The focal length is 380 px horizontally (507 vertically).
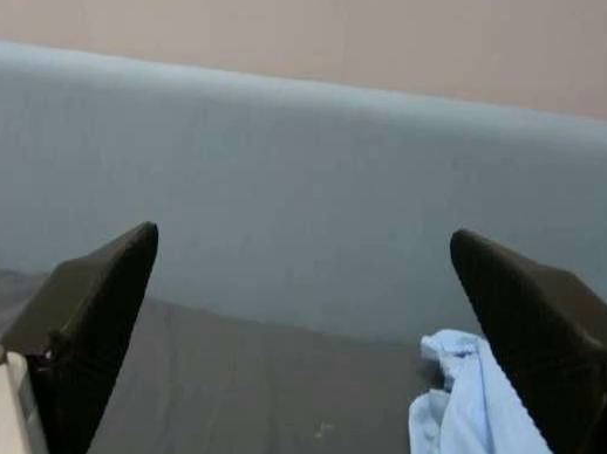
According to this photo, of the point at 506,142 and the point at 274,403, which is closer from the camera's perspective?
the point at 274,403

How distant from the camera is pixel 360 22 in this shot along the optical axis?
83.3 centimetres

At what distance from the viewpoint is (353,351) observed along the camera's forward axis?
0.714 m

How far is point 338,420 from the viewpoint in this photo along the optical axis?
0.529 m

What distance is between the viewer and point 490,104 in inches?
30.87

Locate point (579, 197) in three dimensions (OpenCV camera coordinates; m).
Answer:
(0.515, -0.041, 0.758)

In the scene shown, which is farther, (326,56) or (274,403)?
(326,56)

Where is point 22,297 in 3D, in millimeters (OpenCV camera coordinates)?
(-513, 97, 654)

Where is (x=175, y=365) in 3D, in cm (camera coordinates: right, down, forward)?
(-19.9, 16.1, 57.3)

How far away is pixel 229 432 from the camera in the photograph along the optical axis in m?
0.479

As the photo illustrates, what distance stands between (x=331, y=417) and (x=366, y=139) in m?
0.400

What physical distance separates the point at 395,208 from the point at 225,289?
37.0 cm

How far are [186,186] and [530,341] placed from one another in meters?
0.737

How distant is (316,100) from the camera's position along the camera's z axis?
751 millimetres

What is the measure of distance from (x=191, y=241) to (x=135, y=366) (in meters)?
0.273

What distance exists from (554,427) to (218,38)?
867mm

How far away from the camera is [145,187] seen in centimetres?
77.4

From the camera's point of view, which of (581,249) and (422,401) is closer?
(422,401)

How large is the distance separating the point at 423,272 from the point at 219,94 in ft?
1.594

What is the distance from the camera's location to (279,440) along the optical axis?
1.577 feet

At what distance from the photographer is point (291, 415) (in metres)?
0.522
